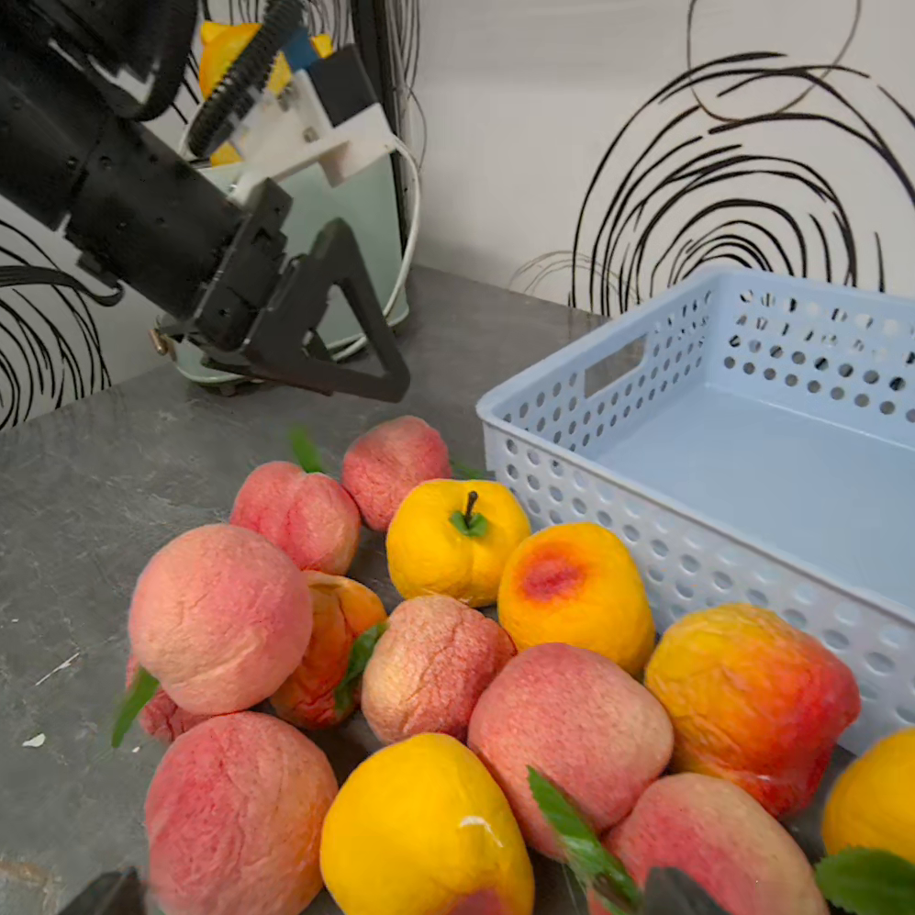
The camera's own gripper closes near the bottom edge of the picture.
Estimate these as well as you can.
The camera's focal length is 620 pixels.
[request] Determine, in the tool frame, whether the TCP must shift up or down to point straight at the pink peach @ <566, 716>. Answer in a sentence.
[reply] For pointing at the pink peach @ <566, 716>, the required vertical shift in the tool frame is down.
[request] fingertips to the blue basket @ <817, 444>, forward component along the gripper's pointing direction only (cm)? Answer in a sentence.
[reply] The gripper's remaining advance to be level with the blue basket is 32.9 centimeters.
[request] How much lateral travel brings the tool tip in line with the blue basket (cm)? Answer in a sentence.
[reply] The off-center distance of the blue basket from the gripper centerline is 27.7 centimeters to the right.
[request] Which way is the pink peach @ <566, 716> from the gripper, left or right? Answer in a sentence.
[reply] The pink peach @ <566, 716> lies to the gripper's right.
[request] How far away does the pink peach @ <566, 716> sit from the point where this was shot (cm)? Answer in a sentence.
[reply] From the lens, the pink peach @ <566, 716> is about 20.3 centimeters away.
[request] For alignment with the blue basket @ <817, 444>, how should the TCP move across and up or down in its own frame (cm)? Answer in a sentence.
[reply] To line the gripper up with the blue basket @ <817, 444> in its own frame, it should move 27.7 centimeters to the right and 3.7 centimeters down.
